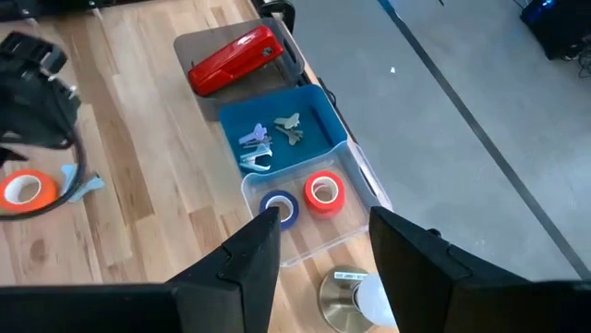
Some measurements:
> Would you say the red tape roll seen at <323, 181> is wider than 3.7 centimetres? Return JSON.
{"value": true}
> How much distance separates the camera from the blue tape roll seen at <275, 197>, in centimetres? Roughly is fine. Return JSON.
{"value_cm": 47}
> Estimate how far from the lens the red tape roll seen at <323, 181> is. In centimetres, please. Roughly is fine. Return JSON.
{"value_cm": 47}
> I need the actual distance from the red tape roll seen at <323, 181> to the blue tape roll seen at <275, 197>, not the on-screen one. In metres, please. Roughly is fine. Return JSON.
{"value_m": 0.08}
